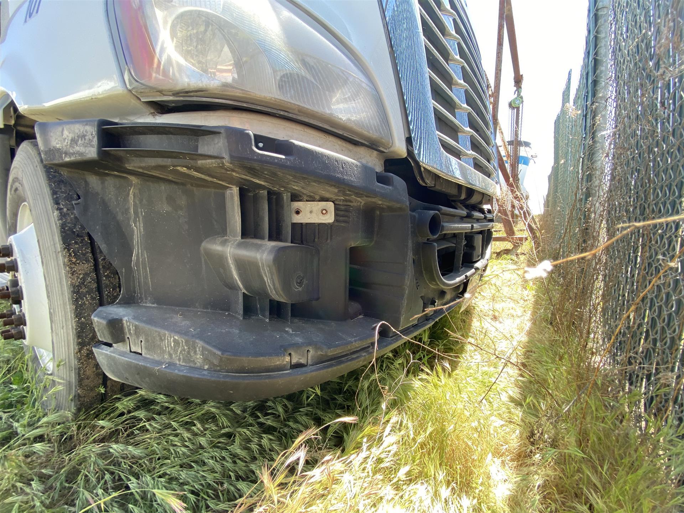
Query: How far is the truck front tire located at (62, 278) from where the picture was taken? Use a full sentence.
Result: The distance between the lens and the truck front tire located at (62, 278) is 1.4 meters.
